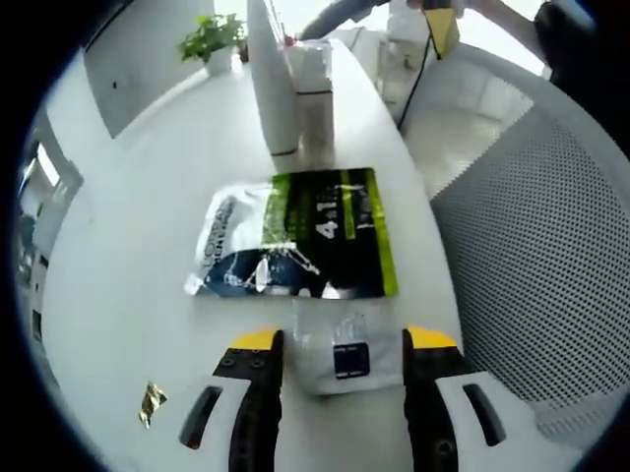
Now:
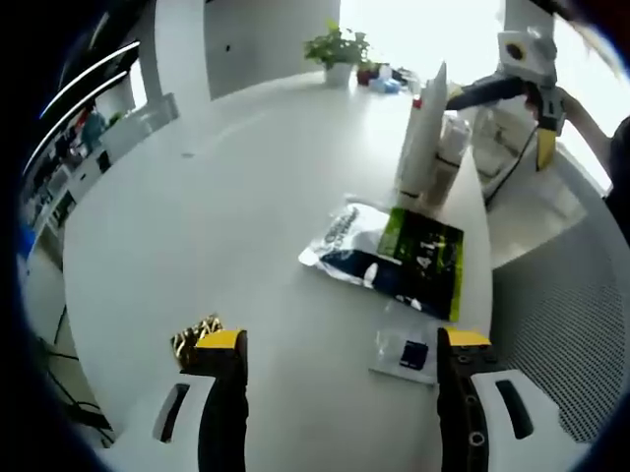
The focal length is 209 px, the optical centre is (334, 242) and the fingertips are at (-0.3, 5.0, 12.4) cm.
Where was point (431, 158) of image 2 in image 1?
[290, 98]
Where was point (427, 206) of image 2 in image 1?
[312, 156]
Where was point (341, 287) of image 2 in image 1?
[237, 305]
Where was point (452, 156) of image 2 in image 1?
[315, 83]
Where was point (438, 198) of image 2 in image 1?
[320, 140]
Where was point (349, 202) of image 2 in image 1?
[223, 193]
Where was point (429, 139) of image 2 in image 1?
[273, 76]
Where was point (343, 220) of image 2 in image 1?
[219, 220]
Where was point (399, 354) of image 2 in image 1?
[330, 366]
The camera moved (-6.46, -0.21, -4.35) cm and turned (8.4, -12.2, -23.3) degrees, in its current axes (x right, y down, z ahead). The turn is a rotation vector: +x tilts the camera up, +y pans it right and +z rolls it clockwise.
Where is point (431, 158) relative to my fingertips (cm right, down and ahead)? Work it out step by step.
Same point in image 1: (290, 98)
Lens distortion: too large to triangulate
Estimated depth ~ 17.9 cm
Right of the camera ~ 9.6 cm
Down from the camera ~ -8.2 cm
Offset = (right, down, depth) - fingertips = (9.6, -8.2, 17.9) - (-0.3, 5.0, 12.4) = (9.9, -13.2, 5.5) cm
Would closing now pinch that exact spot? no
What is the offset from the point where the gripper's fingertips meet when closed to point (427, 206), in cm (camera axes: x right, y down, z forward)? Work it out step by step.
Same point in image 1: (312, 156)
Lens distortion: too large to triangulate
Estimated depth ~ 22.5 cm
Right of the camera ~ 10.8 cm
Down from the camera ~ -4.2 cm
Offset = (right, down, depth) - fingertips = (10.8, -4.2, 22.5) - (-0.3, 5.0, 12.4) = (11.1, -9.2, 10.1) cm
Would closing now pinch that exact spot? no
